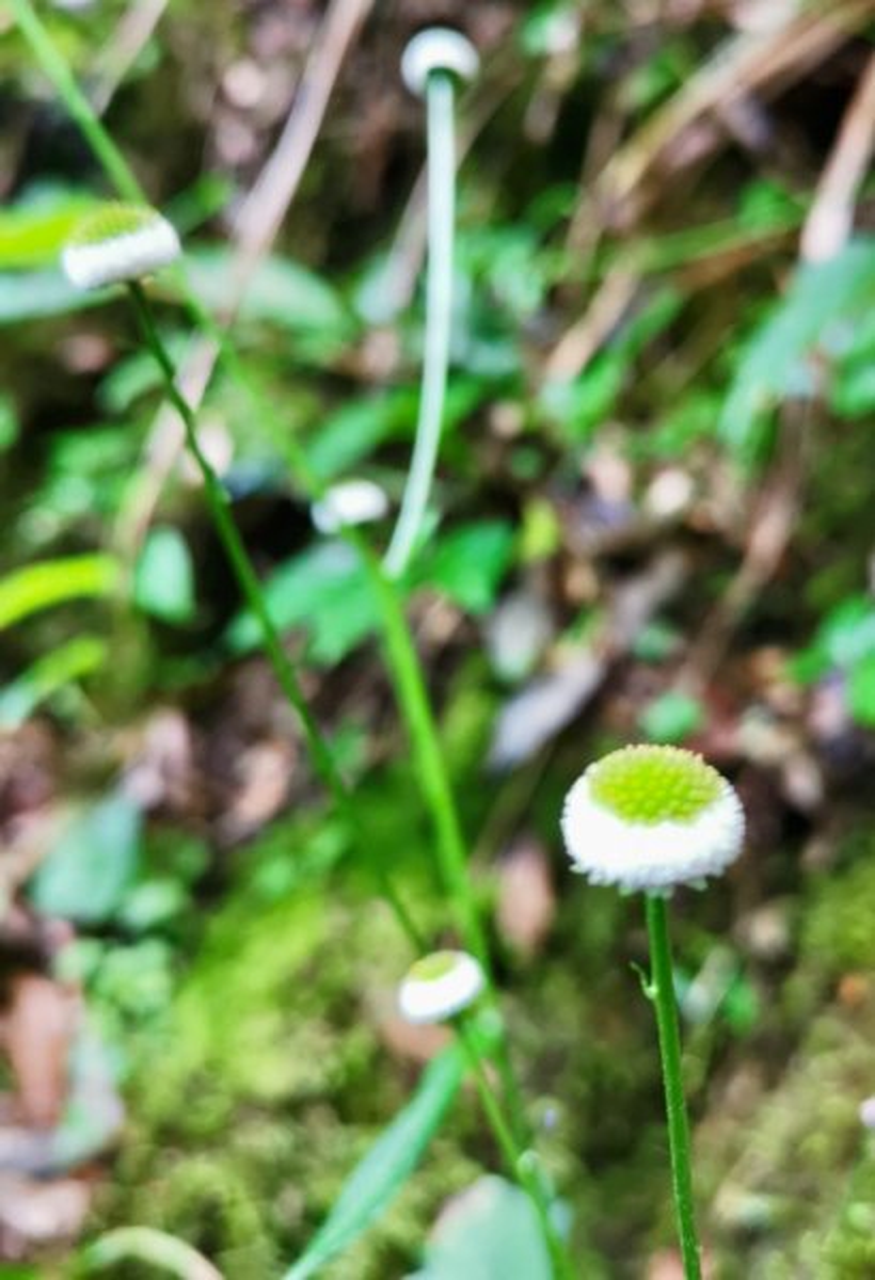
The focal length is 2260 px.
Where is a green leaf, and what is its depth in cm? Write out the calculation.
Position in the image: (387, 1165)
Edges: (306, 1278), (462, 1057)
Apparent size = sqrt((462 - 306)^2 + (1278 - 1057)^2) = 271 px
Actual size: about 1.5 cm
Distance = focal length * actual size / apparent size = 2260 * 1.5 / 271 = 12.5 cm
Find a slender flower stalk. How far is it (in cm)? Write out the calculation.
Position in the image: (257, 596)
Edges: (129, 282), (410, 941)
Apparent size = sqrt((410 - 129)^2 + (941 - 282)^2) = 716 px
Actual size: about 4.1 cm
Distance = focal length * actual size / apparent size = 2260 * 4.1 / 716 = 12.9 cm
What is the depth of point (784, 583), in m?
0.185
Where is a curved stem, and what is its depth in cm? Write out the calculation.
Position in the image: (434, 325)
Edges: (400, 577), (447, 77)
Apparent size = sqrt((447 - 400)^2 + (577 - 77)^2) = 502 px
Actual size: about 3.3 cm
Distance = focal length * actual size / apparent size = 2260 * 3.3 / 502 = 14.9 cm
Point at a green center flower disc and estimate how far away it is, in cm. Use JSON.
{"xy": [654, 784], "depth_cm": 9.6}
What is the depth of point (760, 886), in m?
0.167
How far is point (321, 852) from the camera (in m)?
0.194
